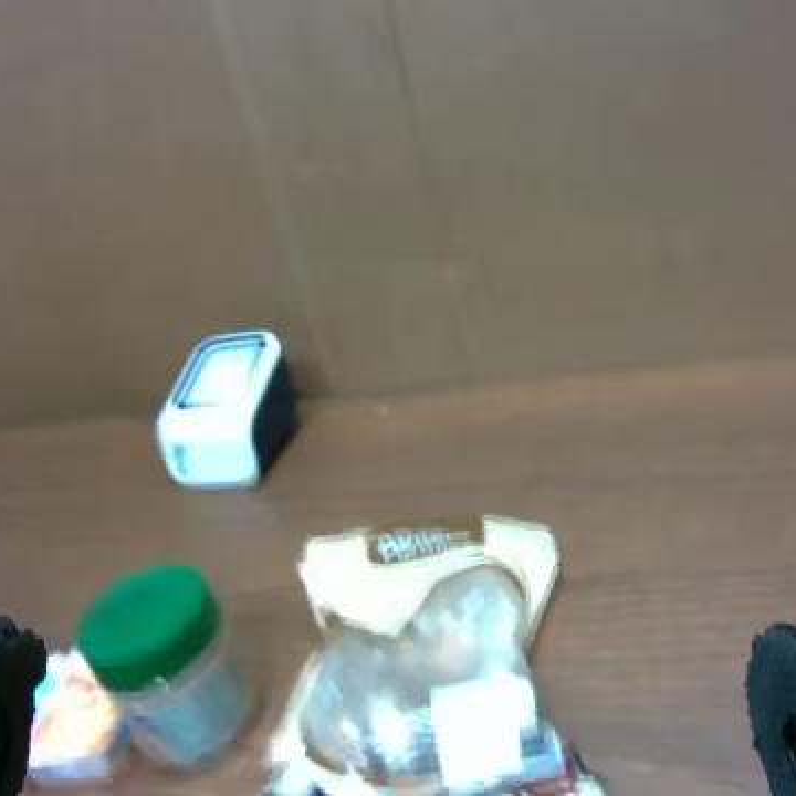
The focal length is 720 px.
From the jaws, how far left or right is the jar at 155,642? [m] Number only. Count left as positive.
+0.118
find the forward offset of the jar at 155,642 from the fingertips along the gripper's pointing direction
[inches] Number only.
7.1
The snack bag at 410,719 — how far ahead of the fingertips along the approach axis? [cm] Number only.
14.8
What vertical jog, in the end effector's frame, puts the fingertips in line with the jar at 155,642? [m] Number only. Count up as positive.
-0.171
